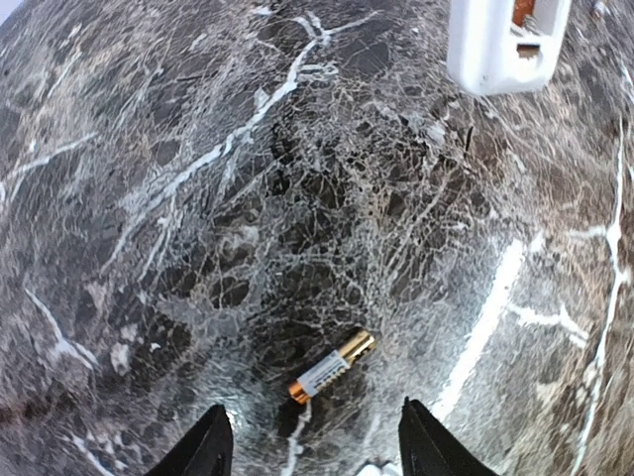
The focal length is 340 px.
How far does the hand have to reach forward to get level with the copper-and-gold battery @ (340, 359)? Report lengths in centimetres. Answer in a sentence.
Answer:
Looking down the gripper's axis, the fingertips are behind the copper-and-gold battery @ (340, 359) by 4.3 cm.
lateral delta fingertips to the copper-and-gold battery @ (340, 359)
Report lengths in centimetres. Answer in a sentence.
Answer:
The side offset from the fingertips to the copper-and-gold battery @ (340, 359) works out to 1.1 cm to the right.
